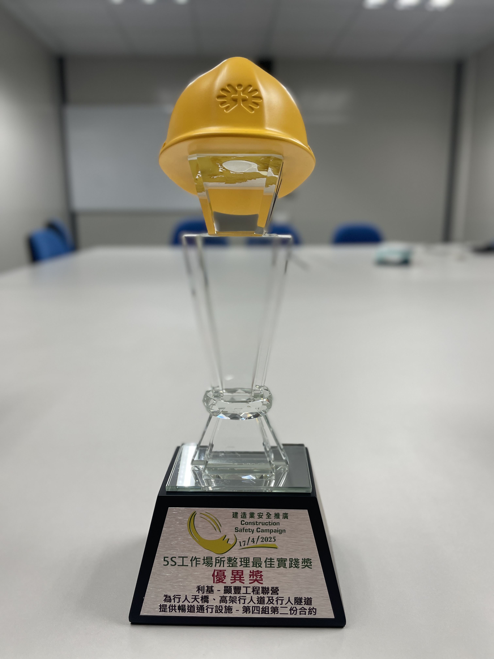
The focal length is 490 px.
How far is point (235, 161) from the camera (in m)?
0.25
